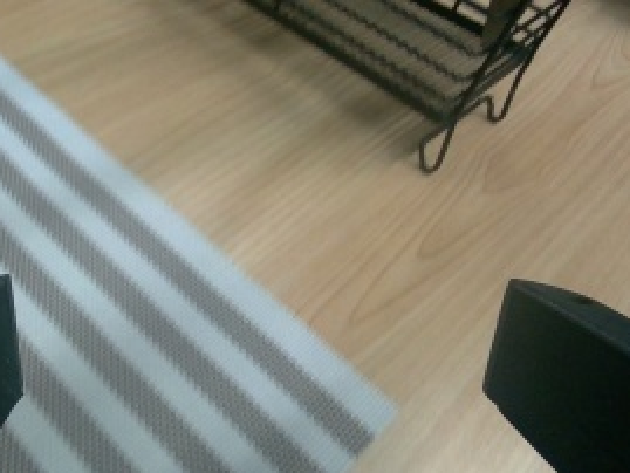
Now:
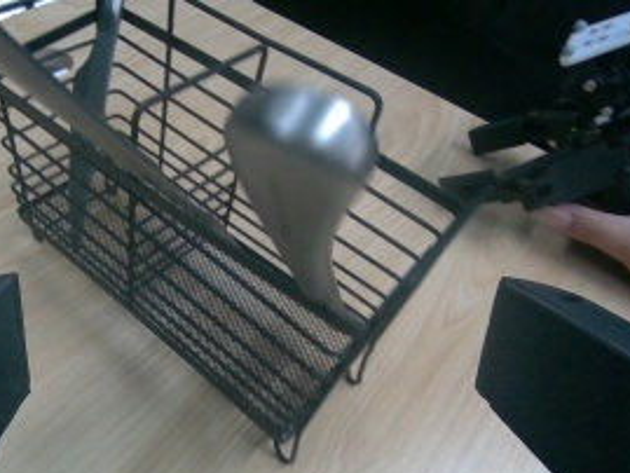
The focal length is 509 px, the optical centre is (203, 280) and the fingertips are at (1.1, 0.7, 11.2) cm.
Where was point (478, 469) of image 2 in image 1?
out of view
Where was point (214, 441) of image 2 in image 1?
[355, 150]
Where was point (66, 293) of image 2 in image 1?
[201, 29]
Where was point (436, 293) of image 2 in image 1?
[583, 61]
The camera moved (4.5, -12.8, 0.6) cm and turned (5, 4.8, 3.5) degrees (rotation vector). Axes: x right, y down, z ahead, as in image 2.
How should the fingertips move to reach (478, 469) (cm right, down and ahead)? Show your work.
Match in image 1: out of view, so can't triangulate
Estimated depth ≈ 26.3 cm
Right of the camera ≈ 14.4 cm
Down from the camera ≈ 9.9 cm
From the fingertips = (right, down, depth) − fingertips = (14.4, 9.9, 26.3) − (1.1, 0.7, 11.2) = (13.3, 9.2, 15.1) cm
Is that point where the fingertips would close? no
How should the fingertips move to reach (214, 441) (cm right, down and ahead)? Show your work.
Match in image 1: (355, 150)
Lens distortion: small
Corrected for the turn = (355, 150) rotated by (-5, -4.8, -3.5) degrees = (301, 191)
Disparity in y = 191 − 441 = -250 px
Pixels from centre = 191 − 280 = -89 px
Depth = (focal length × move down − pixels from centre × move ahead) / disparity = (509 × (-12.8) − (-89) × 0.6) / (-250) = (-6515.2 − (-53.4)) / (-250) = -6461.8 / (-250) = 25.8 cm
Right of the camera = (x − centre x) × depth / focal length = (214 − 203) × 25.8 / 509 = 0.6 cm
Down from the camera = (y − centre y) × depth / focal length = (441 − 280) × 25.8 / 509 = 8.2 cm
From the fingertips = (right, down, depth) − fingertips = (0.6, 8.2, 25.8) − (1.1, 0.7, 11.2) = (-0.5, 7.5, 14.6) cm
Is that point where the fingertips would close? no
